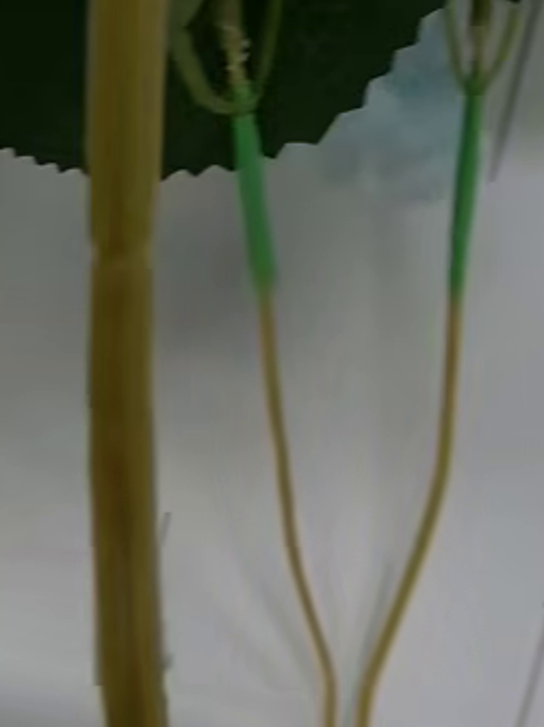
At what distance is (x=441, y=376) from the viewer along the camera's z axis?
0.230 m

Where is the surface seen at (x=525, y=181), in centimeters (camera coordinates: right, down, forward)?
(6.6, -4.8, 23.4)

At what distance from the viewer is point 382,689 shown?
224 mm

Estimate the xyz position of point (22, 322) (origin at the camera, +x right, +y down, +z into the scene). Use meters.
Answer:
(-0.063, -0.010, 0.210)

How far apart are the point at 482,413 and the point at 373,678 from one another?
0.247 feet

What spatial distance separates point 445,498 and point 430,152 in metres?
0.090

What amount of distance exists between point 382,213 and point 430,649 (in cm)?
11.5

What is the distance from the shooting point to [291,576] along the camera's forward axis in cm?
22.1

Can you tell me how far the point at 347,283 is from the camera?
225 millimetres

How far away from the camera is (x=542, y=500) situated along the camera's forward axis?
0.234m

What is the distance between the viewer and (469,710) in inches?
9.00

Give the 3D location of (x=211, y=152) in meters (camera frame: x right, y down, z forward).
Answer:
(-0.015, -0.051, 0.210)

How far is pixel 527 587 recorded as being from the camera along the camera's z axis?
0.232m

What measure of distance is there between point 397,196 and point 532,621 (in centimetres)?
11.8

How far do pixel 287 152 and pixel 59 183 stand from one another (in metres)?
0.059

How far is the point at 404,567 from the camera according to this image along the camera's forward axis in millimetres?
226

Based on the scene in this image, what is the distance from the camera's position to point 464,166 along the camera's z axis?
231 mm

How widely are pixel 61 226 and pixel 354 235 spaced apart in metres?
0.075
